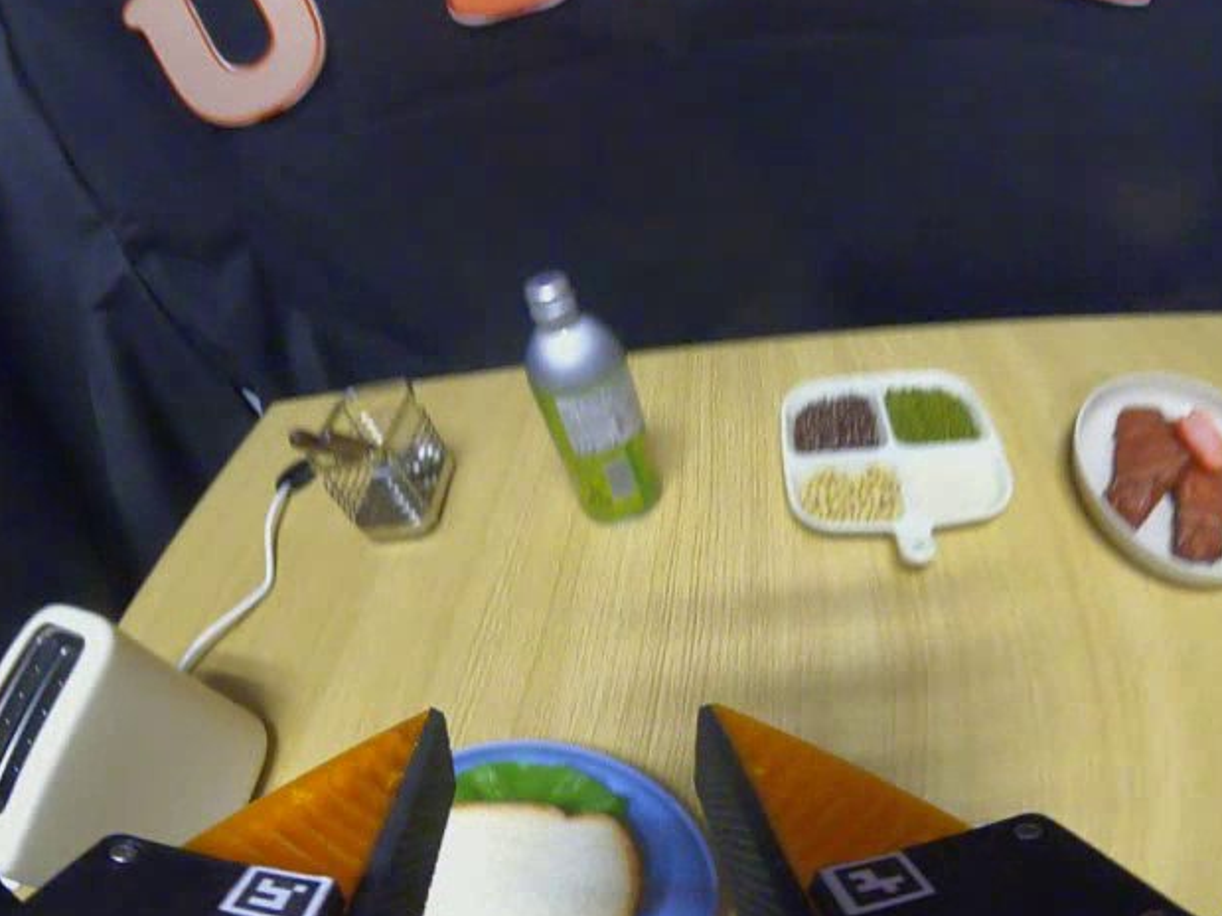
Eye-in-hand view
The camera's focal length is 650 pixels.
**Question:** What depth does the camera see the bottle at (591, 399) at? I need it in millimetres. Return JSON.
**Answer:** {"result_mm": 388}

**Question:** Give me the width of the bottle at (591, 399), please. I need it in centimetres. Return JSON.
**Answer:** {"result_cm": 5.9}

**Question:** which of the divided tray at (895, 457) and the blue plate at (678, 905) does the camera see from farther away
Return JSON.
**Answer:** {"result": "divided tray"}

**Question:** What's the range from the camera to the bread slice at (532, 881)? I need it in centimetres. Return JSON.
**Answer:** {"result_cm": 25.2}

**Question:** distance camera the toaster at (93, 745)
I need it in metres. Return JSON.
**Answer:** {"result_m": 0.243}

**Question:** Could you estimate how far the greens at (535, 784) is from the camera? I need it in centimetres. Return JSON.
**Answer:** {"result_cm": 30.6}

